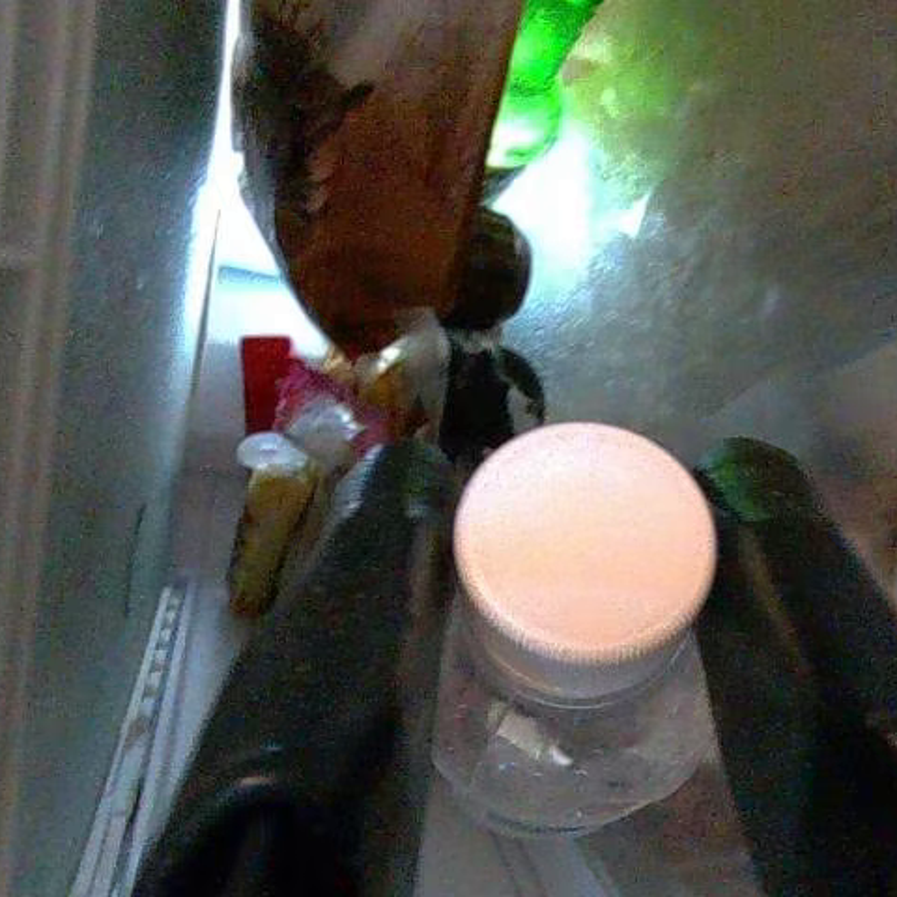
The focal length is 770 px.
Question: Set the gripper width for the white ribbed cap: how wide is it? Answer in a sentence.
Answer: I'd put it at 27mm.

